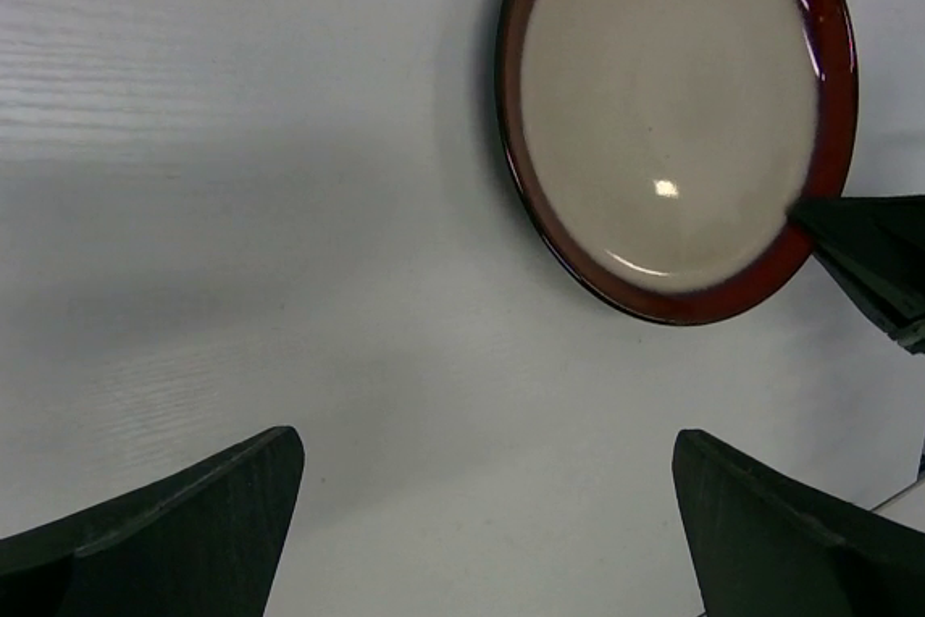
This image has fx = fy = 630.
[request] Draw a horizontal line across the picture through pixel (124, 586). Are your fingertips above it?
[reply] Yes
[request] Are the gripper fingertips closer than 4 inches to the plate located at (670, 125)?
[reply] No
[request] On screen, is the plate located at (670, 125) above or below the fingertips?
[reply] Above
